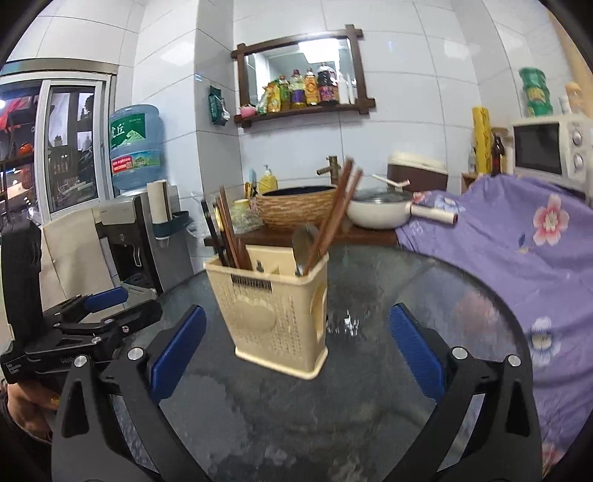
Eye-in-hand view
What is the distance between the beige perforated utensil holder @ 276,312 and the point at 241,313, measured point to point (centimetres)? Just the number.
5.5
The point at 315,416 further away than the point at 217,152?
No.
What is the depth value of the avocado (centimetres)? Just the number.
Not in this picture.
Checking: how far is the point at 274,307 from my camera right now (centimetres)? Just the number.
23.3
